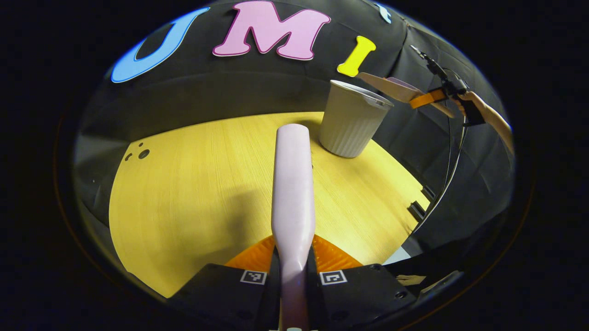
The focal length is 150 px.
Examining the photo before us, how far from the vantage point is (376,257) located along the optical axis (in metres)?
0.258

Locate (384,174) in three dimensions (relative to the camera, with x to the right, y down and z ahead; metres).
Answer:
(0.367, 0.031, 0.513)

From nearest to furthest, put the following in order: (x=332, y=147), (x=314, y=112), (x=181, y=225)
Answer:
(x=181, y=225) → (x=332, y=147) → (x=314, y=112)

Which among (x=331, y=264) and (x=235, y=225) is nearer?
(x=331, y=264)

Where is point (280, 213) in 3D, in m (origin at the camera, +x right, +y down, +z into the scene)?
(-0.010, 0.040, 0.110)

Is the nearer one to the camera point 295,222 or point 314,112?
point 295,222

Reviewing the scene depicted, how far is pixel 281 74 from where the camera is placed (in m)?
0.520

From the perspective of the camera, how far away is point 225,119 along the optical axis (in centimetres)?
58.7

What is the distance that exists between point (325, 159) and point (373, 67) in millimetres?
833

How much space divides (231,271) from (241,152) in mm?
428

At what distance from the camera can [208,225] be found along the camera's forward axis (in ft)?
0.845

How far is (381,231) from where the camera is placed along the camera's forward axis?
320 millimetres

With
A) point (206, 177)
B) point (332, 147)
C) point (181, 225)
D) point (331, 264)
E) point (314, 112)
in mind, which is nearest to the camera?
point (331, 264)

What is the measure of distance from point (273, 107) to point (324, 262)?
0.717 meters

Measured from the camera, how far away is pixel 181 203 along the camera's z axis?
0.273m

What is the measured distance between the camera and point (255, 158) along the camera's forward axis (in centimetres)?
44.2

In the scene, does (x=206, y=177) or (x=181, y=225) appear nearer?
(x=181, y=225)

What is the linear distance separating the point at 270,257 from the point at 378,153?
0.713 meters

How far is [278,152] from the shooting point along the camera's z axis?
140 mm

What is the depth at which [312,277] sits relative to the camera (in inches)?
2.65

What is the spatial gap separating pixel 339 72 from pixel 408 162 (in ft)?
2.664

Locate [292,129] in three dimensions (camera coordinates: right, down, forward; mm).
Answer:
(-1, -46, 153)

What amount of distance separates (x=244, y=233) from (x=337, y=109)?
46.0 centimetres
